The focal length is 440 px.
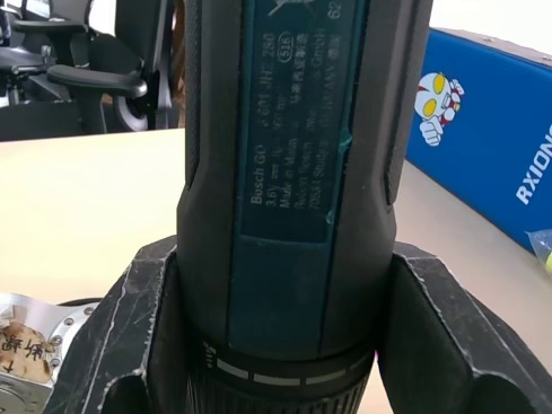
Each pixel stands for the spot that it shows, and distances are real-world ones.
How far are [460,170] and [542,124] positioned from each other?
0.379 ft

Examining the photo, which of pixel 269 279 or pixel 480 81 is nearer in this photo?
pixel 269 279

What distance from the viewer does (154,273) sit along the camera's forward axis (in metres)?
0.071

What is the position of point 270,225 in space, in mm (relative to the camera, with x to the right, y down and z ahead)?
(-1, 3, 63)

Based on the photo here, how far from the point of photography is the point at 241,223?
0.063m

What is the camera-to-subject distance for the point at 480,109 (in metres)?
0.579

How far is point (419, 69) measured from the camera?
0.063 meters

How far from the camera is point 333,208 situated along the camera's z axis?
2.43 inches

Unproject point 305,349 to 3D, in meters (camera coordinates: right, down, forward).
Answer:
(0.005, 0.023, 0.072)

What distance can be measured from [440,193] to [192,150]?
23.97 inches

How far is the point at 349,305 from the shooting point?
0.070 metres

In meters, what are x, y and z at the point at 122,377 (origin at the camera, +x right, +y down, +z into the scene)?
(-0.019, 0.021, 0.055)

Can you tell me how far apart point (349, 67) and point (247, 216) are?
2.4 centimetres

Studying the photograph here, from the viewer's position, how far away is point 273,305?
0.068m

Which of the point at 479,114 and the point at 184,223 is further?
the point at 479,114

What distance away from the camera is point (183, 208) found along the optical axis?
0.224 ft

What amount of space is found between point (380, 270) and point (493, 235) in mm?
540

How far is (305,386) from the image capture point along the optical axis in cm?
7.4

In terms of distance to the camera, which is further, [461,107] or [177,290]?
[461,107]
